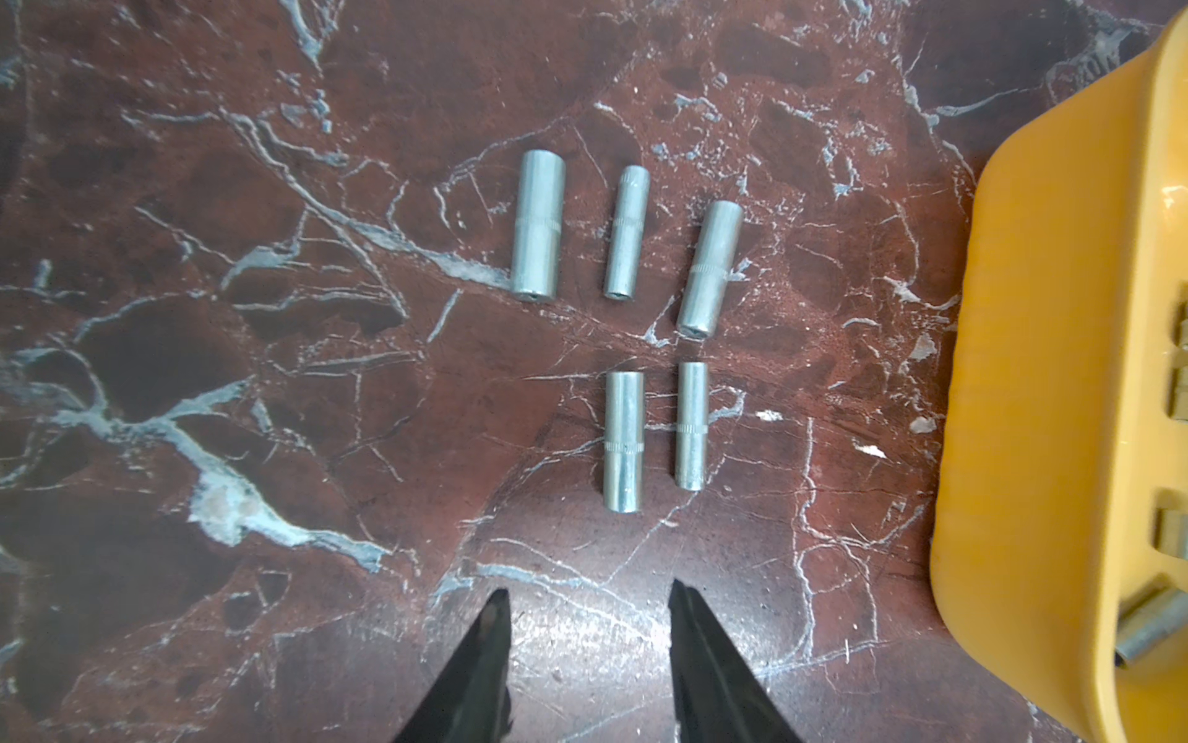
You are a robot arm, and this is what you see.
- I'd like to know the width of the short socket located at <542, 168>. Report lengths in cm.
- Around 1.6 cm
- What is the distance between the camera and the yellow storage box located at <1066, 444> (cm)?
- Around 13.1 cm
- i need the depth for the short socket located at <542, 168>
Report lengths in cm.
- Around 14.6 cm
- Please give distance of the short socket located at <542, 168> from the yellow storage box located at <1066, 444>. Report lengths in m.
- Around 0.190 m
